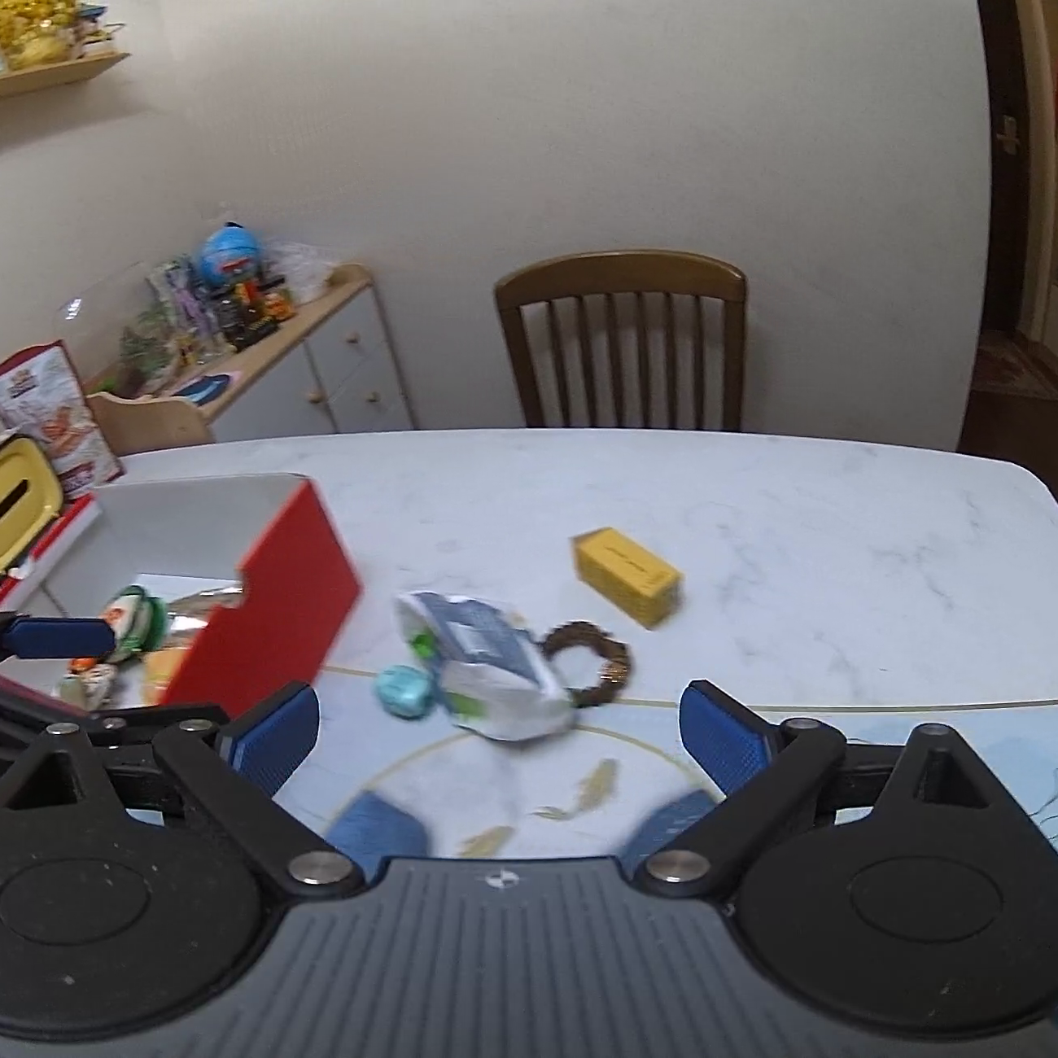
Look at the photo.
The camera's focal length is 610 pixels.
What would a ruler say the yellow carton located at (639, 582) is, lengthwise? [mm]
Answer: 82
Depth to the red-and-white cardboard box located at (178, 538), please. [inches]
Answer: 19.1
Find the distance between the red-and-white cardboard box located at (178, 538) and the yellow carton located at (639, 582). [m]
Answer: 0.389
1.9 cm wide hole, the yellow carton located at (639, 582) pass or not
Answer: No
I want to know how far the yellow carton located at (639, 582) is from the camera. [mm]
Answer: 373
